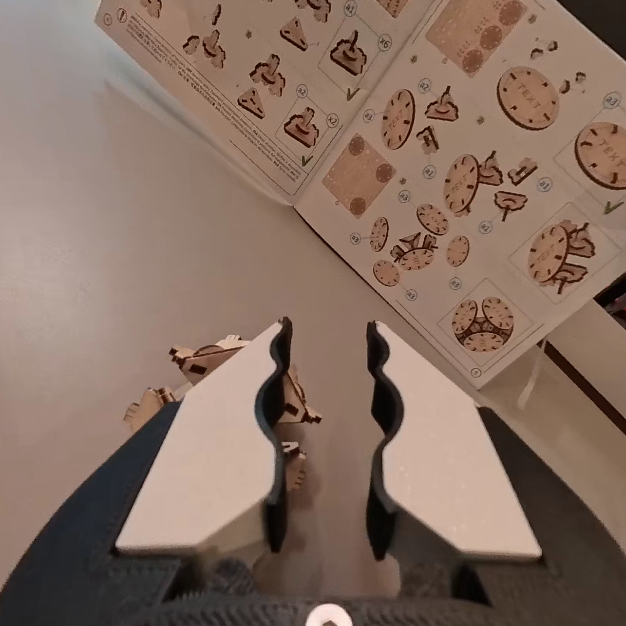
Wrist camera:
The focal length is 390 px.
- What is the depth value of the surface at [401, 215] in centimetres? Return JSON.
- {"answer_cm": 25.7}
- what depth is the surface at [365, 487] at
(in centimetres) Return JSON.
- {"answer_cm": 17.5}
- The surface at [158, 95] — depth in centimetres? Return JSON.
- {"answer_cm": 30.5}
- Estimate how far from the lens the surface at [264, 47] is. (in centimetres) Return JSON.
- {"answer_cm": 26.7}
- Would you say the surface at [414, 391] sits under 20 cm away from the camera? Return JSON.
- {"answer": true}
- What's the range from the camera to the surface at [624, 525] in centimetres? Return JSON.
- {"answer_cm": 22.9}
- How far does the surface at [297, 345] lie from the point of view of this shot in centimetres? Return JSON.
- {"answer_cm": 21.3}
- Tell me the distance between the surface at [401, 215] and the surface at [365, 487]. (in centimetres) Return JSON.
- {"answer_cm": 16.8}
